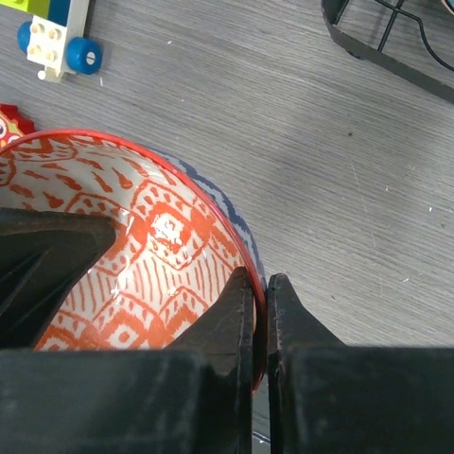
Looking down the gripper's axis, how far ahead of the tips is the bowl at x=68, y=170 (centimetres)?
2.7 centimetres
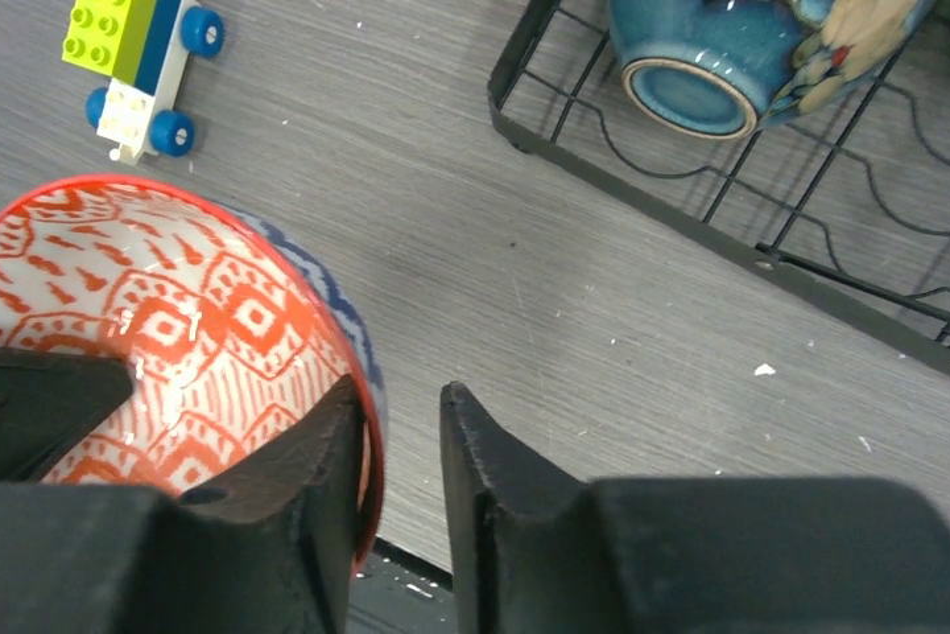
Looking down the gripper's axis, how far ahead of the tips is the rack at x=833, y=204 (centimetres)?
16.0 centimetres
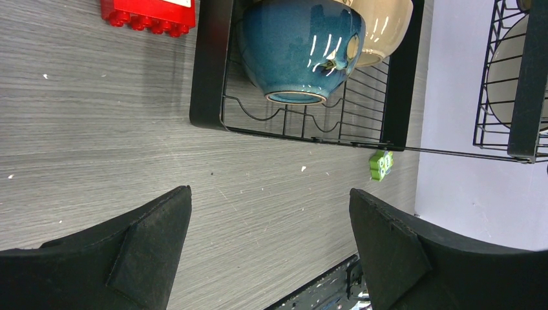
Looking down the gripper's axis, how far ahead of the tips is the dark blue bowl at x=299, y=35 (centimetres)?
12.8 centimetres
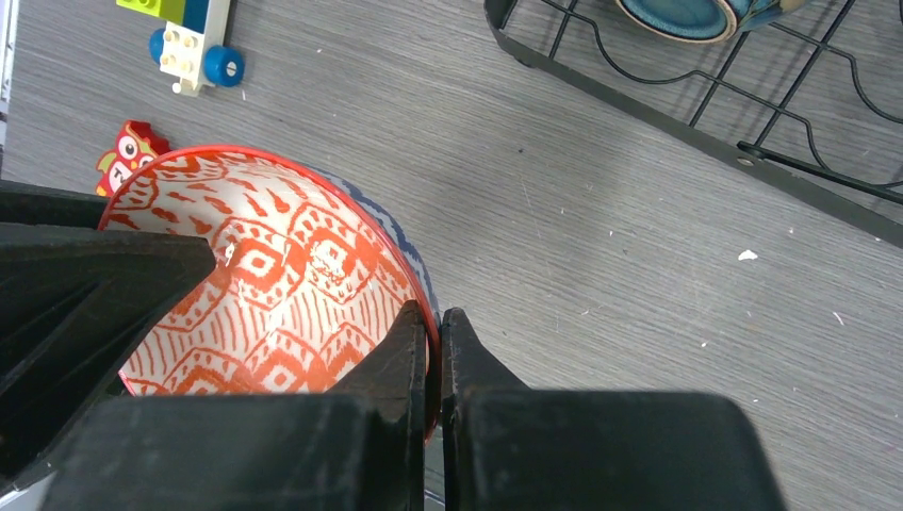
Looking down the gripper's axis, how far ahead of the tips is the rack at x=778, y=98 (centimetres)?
16.0 centimetres
